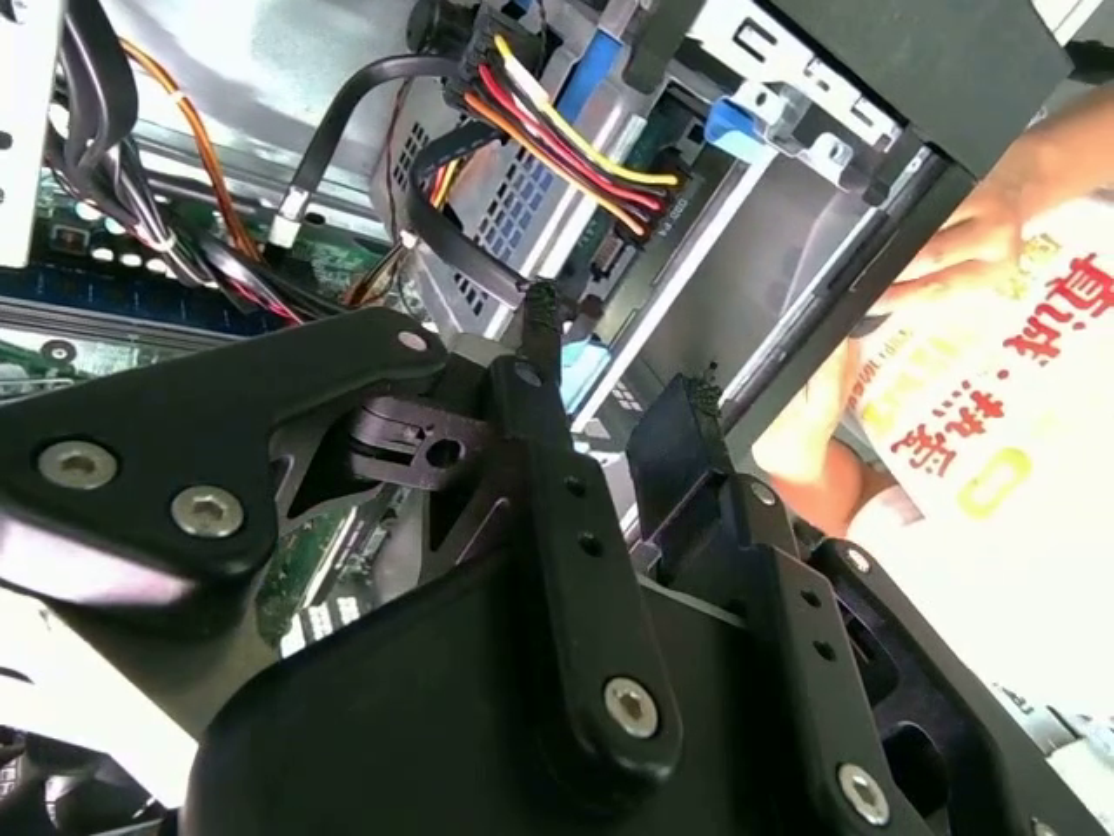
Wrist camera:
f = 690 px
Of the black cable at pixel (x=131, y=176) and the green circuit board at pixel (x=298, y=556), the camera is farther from the green circuit board.
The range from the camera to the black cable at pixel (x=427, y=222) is 0.159 metres.
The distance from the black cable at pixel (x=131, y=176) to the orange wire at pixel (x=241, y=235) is 0.055 metres.
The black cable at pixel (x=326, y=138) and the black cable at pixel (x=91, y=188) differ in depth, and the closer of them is the black cable at pixel (x=91, y=188).
